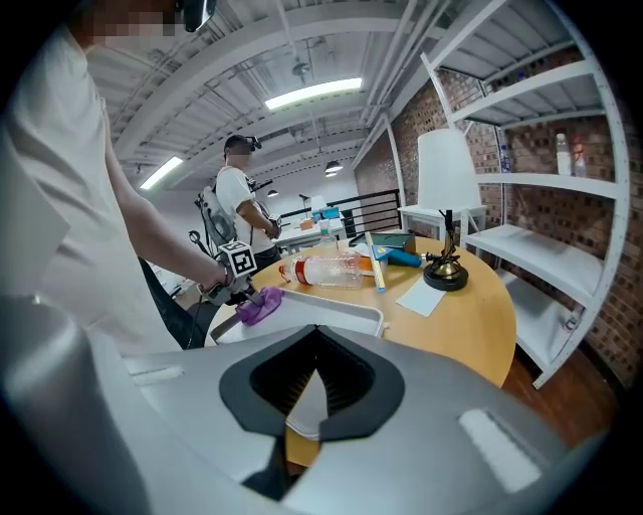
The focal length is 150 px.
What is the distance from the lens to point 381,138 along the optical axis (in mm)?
2695

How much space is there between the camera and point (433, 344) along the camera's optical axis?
20.8cm

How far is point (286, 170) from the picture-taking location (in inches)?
175.40

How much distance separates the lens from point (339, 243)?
36.56 inches

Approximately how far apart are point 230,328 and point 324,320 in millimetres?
274

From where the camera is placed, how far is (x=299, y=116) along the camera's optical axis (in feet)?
6.776

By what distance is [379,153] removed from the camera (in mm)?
3046

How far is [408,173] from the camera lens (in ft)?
7.548

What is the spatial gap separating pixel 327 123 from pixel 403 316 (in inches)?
146.53

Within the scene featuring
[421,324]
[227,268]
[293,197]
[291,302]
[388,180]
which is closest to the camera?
[421,324]

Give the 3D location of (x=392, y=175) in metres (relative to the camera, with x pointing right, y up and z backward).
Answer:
(1.511, 1.623, -2.829)

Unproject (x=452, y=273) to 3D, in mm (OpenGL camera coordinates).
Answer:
(341, -54, -317)

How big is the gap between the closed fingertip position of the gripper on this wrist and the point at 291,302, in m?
0.351

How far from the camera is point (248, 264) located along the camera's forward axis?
13.58 inches

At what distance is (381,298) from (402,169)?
301.2 cm

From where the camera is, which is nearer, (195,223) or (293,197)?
(195,223)

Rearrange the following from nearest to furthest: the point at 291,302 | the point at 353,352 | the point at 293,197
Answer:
the point at 353,352
the point at 291,302
the point at 293,197

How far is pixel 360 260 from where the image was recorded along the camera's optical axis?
462mm

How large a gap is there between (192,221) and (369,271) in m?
4.374

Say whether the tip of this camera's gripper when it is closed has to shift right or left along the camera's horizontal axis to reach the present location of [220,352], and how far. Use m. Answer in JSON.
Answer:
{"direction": "left", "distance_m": 0.044}

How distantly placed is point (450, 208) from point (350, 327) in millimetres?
326

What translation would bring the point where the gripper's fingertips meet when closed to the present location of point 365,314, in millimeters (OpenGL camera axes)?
(105, -84, -207)

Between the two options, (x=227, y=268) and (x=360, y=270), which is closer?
(x=227, y=268)

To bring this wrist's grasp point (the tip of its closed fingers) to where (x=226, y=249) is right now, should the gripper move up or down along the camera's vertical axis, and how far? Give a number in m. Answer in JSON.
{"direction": "up", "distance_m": 0.058}

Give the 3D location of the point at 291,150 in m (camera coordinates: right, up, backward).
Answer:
(-0.734, 2.585, -3.387)

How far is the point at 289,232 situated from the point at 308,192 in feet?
11.436
